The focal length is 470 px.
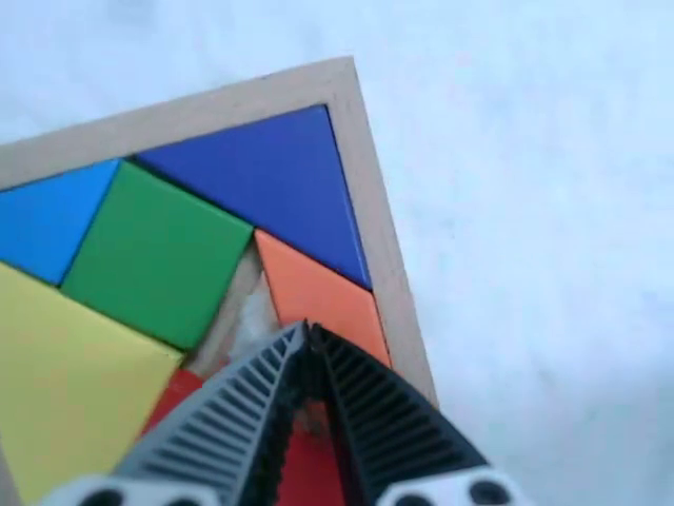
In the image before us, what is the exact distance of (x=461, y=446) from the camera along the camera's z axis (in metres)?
0.085

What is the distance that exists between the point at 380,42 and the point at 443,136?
2.9 centimetres

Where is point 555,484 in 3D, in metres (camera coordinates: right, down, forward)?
(0.063, 0.066, 0.138)

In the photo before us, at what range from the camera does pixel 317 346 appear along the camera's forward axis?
0.113m

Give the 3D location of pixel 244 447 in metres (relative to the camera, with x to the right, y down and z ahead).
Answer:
(-0.016, 0.034, 0.085)

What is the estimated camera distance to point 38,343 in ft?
0.379

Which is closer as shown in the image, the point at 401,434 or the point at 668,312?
the point at 401,434

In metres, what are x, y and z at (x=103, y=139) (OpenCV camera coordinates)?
(-0.056, -0.028, 0.115)

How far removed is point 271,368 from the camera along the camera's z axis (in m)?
0.104

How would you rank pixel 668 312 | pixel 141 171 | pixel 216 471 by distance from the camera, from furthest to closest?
pixel 668 312
pixel 141 171
pixel 216 471

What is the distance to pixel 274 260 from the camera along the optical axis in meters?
0.119

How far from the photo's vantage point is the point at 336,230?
0.120 m

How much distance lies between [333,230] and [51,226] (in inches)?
2.66

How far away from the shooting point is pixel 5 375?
0.116 m

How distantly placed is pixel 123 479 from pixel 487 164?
0.108 metres

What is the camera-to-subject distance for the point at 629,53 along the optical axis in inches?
5.00

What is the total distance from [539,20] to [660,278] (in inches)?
3.10

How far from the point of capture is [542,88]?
12.6 centimetres

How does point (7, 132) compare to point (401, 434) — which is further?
point (7, 132)

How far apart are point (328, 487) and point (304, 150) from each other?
8.6 cm

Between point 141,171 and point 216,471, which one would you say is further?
point 141,171

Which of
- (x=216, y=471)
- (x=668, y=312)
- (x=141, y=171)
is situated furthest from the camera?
(x=668, y=312)

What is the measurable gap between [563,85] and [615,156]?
0.079 ft
